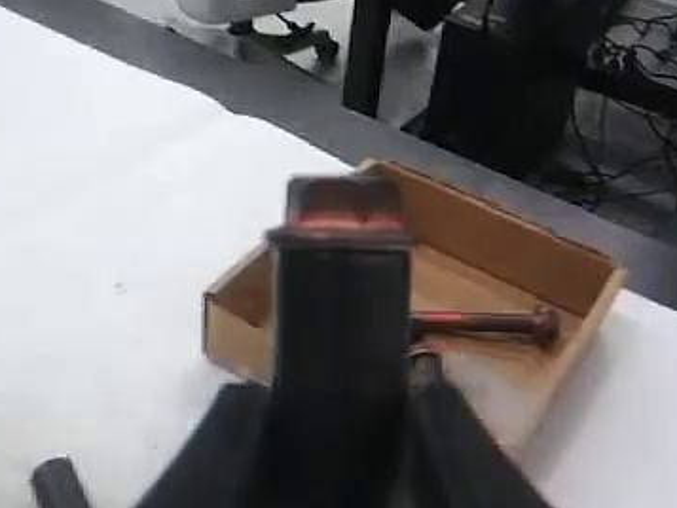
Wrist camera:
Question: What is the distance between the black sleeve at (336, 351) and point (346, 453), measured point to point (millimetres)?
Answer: 13mm

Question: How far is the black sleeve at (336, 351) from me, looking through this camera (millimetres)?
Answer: 120mm

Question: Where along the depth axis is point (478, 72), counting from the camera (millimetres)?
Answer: 1735mm

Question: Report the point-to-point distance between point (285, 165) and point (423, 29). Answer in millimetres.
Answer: 1736mm

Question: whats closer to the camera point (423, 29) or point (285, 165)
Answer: Point (285, 165)

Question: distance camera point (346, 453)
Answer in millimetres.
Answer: 121mm

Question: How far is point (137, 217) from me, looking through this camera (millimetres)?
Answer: 538mm

